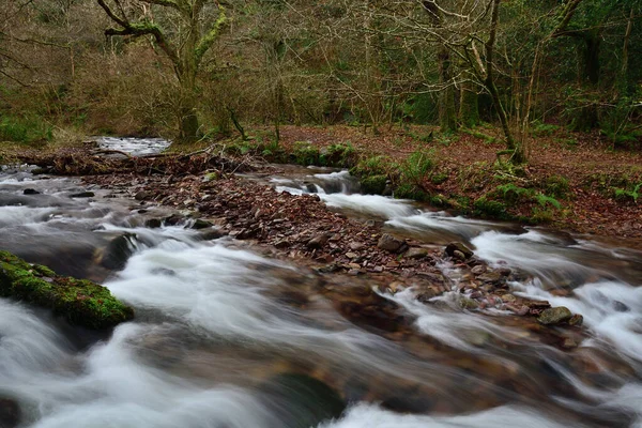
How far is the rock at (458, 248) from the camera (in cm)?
631.1
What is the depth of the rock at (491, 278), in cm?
565.6
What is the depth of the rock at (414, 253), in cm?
618.8
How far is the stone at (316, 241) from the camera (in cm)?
644.9
